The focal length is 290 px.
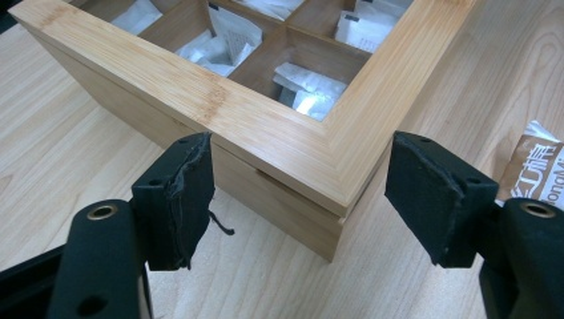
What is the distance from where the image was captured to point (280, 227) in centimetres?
17.6

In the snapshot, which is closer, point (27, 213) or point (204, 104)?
point (204, 104)

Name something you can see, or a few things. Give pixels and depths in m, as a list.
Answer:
- box [286,133]: 0.106 m
- sachet [536,165]: 0.161 m

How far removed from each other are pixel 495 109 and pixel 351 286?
0.539 feet

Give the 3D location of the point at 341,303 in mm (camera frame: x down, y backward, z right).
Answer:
(78, -156, 32)

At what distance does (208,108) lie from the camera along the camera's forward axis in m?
0.116

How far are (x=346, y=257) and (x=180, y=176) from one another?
122 millimetres

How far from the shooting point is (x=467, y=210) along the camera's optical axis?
0.068m

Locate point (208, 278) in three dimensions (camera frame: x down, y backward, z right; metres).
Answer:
(0.070, -0.169, -0.043)

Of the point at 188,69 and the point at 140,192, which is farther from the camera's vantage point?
the point at 188,69

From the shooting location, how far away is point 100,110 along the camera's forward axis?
0.243 metres

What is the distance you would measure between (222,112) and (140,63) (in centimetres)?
5.5

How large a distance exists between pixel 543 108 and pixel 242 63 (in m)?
0.214

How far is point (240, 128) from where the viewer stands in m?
0.109

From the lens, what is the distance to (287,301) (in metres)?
0.159

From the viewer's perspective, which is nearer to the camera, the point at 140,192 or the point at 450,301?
the point at 140,192

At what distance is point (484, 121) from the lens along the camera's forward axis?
203mm

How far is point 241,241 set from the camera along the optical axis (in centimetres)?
17.8
